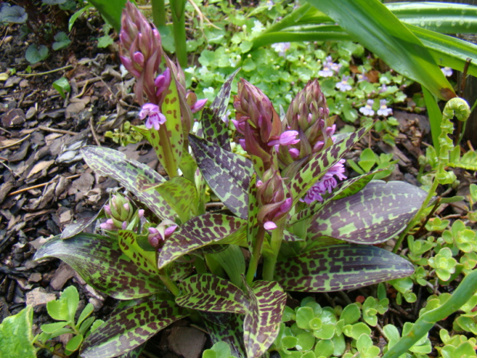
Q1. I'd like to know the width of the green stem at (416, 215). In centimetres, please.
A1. 0.5 cm.

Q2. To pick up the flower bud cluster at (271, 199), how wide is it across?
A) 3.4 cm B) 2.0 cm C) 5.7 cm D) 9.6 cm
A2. B

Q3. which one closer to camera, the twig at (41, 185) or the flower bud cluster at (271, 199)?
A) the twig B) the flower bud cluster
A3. B

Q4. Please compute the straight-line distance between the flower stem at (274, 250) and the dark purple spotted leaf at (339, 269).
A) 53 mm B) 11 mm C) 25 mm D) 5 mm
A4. A

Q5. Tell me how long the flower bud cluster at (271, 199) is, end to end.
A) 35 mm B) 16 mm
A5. A

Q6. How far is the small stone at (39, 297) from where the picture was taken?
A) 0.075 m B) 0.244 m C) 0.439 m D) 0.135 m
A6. C

